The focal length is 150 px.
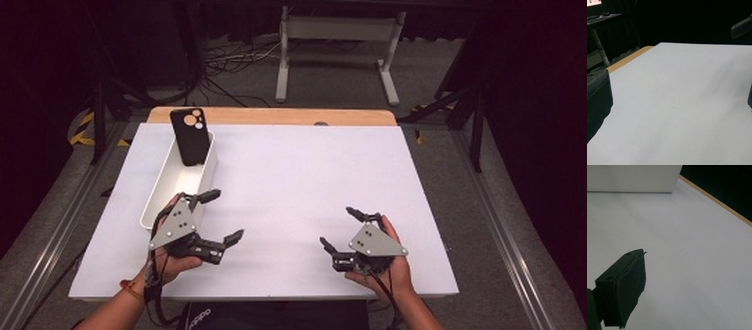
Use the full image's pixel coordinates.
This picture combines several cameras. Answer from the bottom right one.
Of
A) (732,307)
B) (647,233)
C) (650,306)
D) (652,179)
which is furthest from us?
(652,179)

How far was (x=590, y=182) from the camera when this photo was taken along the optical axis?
12.33 inches

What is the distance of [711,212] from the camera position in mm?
424

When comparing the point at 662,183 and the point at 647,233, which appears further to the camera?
the point at 662,183

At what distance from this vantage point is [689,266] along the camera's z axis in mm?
239

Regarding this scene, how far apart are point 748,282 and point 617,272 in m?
0.241

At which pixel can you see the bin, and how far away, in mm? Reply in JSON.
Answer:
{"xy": [615, 179], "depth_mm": 331}

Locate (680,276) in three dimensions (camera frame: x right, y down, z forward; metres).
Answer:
(0.016, 0.043, 0.218)

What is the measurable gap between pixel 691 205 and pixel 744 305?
0.298 m

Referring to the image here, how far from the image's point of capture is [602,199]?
318 mm

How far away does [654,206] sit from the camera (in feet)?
1.170

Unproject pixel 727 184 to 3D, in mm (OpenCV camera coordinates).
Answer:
(581, -631, 1429)

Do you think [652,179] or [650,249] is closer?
[650,249]

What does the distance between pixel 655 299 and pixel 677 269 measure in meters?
0.060

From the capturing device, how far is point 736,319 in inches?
7.33

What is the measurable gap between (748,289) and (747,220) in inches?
14.24

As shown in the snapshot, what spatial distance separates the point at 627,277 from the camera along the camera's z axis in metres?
0.073

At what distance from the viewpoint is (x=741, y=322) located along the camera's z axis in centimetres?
18.4
